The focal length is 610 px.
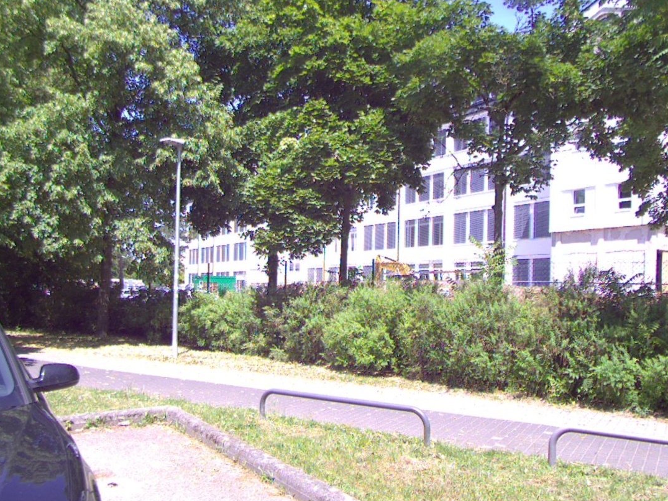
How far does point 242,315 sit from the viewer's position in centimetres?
1350

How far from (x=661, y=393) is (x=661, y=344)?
756 millimetres

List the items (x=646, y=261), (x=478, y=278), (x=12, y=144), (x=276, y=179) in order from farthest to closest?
(x=646, y=261)
(x=12, y=144)
(x=276, y=179)
(x=478, y=278)

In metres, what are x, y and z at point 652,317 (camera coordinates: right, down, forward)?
(4.40, 0.91, 8.91)

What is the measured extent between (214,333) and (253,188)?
12.3 feet

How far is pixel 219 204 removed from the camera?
16.1m

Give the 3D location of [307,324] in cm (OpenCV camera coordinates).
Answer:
(-56, 143, 1225)

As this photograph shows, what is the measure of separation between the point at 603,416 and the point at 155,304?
37.1 ft

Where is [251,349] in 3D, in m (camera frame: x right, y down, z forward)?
(-1.88, 2.17, 13.77)

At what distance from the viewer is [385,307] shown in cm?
1112

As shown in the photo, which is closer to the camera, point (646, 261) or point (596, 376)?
point (596, 376)

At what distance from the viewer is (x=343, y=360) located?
11.6m

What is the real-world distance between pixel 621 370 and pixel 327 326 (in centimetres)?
498

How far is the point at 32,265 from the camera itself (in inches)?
898

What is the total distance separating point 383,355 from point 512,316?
232 cm

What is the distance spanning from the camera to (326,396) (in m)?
8.49

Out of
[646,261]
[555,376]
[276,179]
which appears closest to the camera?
[555,376]

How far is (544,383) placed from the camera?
33.2 feet

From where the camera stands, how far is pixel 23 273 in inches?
889

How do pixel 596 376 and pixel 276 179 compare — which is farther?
pixel 276 179

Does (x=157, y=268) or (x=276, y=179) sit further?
(x=157, y=268)

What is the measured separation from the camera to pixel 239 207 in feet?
50.8

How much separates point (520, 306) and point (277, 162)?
18.6 feet
